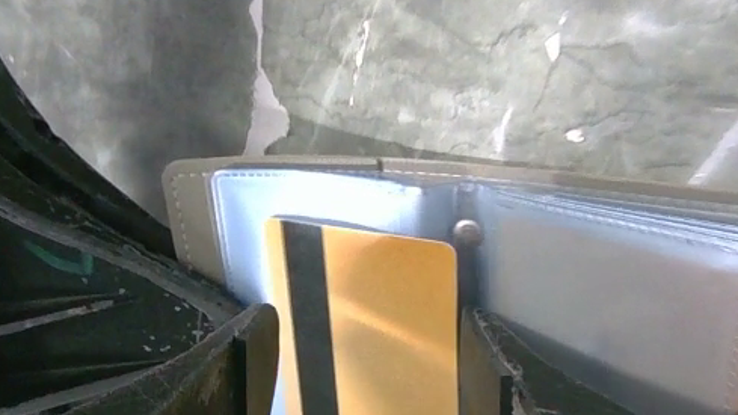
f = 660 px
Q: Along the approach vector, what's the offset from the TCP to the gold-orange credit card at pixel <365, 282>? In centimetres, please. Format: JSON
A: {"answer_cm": 1}
